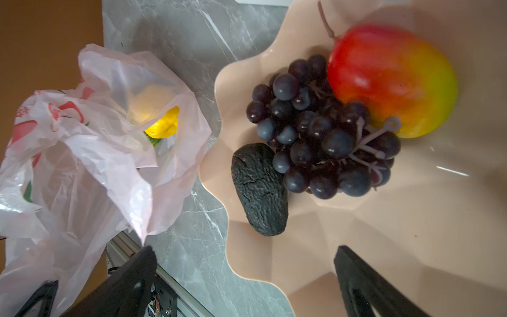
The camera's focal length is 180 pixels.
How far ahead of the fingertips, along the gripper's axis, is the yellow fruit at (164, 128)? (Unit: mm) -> Looks like 200 mm.
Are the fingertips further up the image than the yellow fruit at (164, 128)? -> No.
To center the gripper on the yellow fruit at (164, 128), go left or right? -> Confirmed: left.
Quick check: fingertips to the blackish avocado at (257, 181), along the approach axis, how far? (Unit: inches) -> Roughly 2.9 in ahead of the tips.
